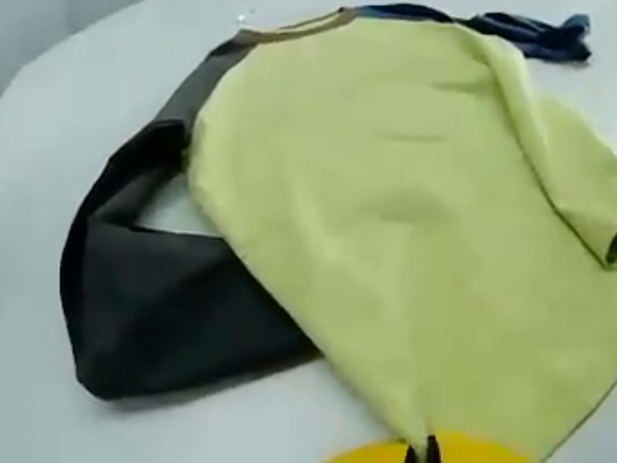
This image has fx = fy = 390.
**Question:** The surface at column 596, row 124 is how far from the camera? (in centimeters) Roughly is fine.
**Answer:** 22 cm

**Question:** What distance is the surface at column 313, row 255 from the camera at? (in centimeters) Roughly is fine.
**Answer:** 16 cm

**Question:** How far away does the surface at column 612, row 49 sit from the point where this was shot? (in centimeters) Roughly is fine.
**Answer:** 33 cm

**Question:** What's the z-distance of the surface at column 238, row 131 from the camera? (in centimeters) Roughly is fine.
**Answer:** 24 cm

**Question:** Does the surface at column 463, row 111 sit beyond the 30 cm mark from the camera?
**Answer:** no

